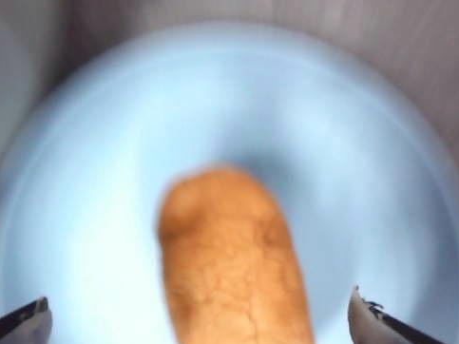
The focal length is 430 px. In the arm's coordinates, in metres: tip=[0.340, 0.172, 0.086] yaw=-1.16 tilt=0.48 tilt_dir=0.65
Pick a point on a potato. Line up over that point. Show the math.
Potato: at (235, 281)
Spot straight below the gripper: (209, 304)
Error right in the image: about 0.009 m
Error up in the image: about 0.008 m
Image right, in the arm's axes = (cos(yaw), sin(yaw)) = (cos(-1.16), sin(-1.16)) = (0.399, -0.917)
Image up, in the arm's axes = (-sin(yaw), cos(yaw)) = (0.917, 0.399)
Move = error right * image right + error up * image up = 0.009 * (0.399, -0.917) + 0.008 * (0.917, 0.399) = (0.011, -0.005) m
Target = tip + move = (0.340, 0.172) + (0.011, -0.005) = (0.351, 0.167) m
Distance to move = sqrt(0.011^2 + (-0.005)^2) = 0.012 m
Lined up to begin with (within 0.02 m)? 0.012 < 0.02, so yes
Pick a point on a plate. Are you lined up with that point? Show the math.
Plate: at (83, 218)
Spot straight below the gripper: (209, 304)
Error right in the image: about -0.067 m
Error up in the image: about 0.037 m
Image right, in the arm's axes = (cos(yaw), sin(yaw)) = (cos(-1.16), sin(-1.16)) = (0.399, -0.917)
Image up, in the arm's axes = (-sin(yaw), cos(yaw)) = (0.917, 0.399)
Move = error right * image right + error up * image up = -0.067 * (0.399, -0.917) + 0.037 * (0.917, 0.399) = (0.007, 0.076) m
Target = tip + move = (0.340, 0.172) + (0.007, 0.076) = (0.347, 0.248) m
Distance to move = sqrt(0.007^2 + 0.076^2) = 0.076 m
Lined up (within 0.02 m)? 0.076 >= 0.02, so no
